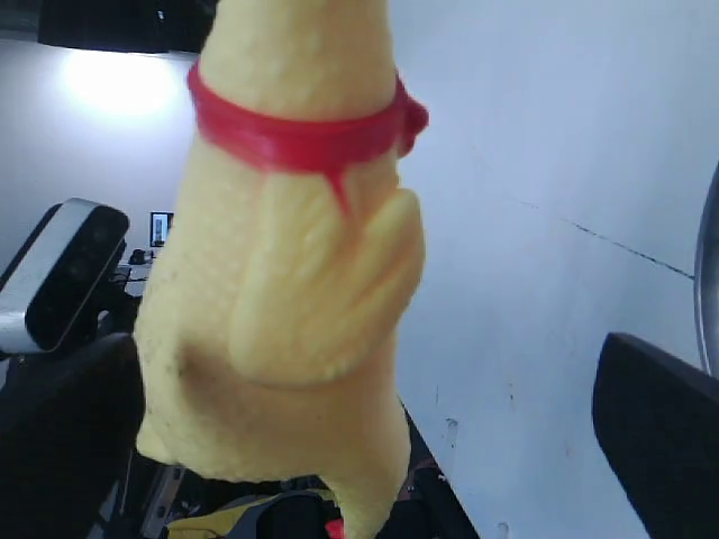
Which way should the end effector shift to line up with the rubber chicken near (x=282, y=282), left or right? left
